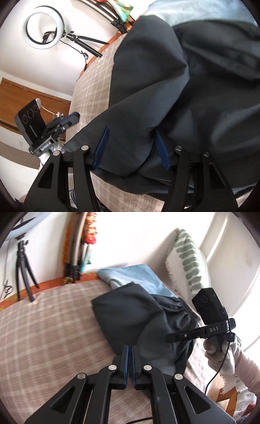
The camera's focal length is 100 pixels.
Relative to the camera, the surface at (111,246) sits at a depth of 32.6 cm.
Relative to the camera, the surface at (125,261) sits at a depth of 42.0 cm.
Relative to the camera, the checked beige bed cover at (48,326) sits at a depth of 17.8 cm.
Relative to the camera, the green-striped pillow at (188,261) sits at a depth of 43.0 cm.
Relative to the camera, the surface at (134,331) sits at a depth of 20.3 cm.
Relative to the camera, the surface at (165,256) sits at a depth of 53.4 cm.
